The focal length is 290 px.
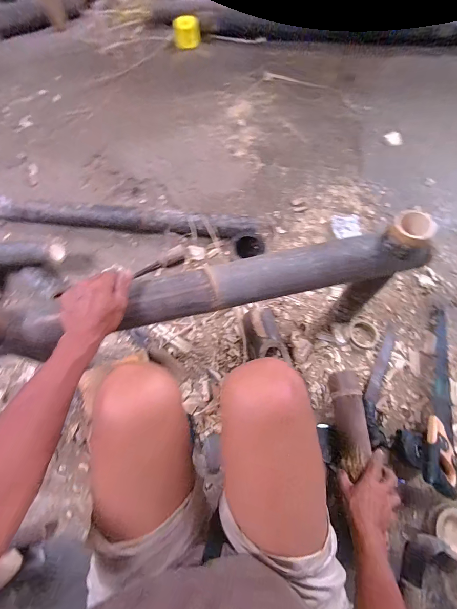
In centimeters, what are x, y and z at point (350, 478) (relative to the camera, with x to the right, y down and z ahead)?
(25.4, 36.4, 60.1)

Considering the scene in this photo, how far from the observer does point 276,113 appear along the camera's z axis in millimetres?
1116

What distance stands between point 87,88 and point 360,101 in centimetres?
107.1

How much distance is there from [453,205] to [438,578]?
0.956m

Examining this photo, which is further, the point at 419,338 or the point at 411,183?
the point at 411,183

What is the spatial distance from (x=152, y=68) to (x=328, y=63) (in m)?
0.736

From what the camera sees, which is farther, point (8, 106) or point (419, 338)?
point (8, 106)

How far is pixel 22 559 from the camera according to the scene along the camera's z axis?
1.988 feet

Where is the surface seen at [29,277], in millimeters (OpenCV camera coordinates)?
(-580, -80, 842)

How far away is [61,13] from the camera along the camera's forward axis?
1.234 meters

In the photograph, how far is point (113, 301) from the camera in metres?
0.456

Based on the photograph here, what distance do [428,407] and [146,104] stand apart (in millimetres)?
1508

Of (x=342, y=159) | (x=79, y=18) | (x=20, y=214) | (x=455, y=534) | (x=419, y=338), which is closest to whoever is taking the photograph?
(x=455, y=534)

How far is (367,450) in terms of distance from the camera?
0.625 metres

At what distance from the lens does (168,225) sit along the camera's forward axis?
2.821 ft

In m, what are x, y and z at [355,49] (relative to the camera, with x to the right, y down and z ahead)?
(0.466, -0.933, 1.054)

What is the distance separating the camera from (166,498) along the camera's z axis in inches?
14.69

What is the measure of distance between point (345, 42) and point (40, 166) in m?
1.194

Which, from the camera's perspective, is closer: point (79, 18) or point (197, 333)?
point (197, 333)

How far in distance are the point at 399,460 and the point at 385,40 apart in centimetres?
135.9

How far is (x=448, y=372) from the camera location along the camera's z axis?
74.0 cm

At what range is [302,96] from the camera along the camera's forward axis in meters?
1.138

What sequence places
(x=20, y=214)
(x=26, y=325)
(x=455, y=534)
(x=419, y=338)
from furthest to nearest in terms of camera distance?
(x=20, y=214), (x=419, y=338), (x=455, y=534), (x=26, y=325)
